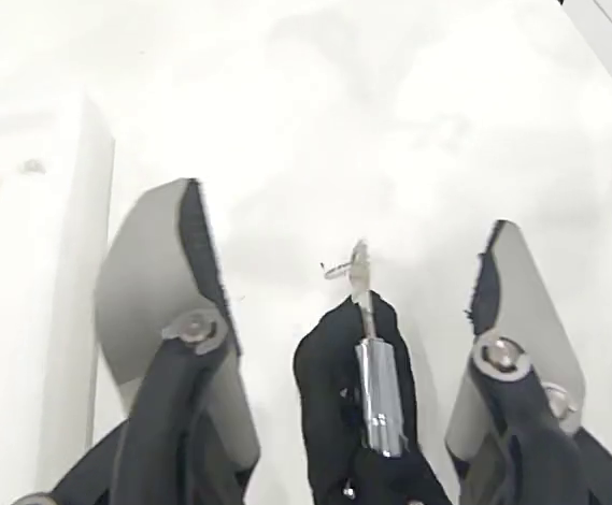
Is the point at column 225, row 82 less than 66 centimeters out from the lens?
yes

Camera distance of the point at column 145, row 328? (Unit: centimetres) Just the number.
10.1

checking depth order, the point at column 308, row 162 or the point at column 537, row 10 nearer the camera?
point at column 308, row 162

Which one is more distant from the lens: the point at column 270, row 500 or the point at column 95, row 499?
point at column 270, row 500

Say the depth of the point at column 119, row 77. (Unit: centimetres) Just the number.
38.5

distance the point at column 537, row 10 and the point at column 145, row 328
(Unit: centimetres) Just the number.
42.1

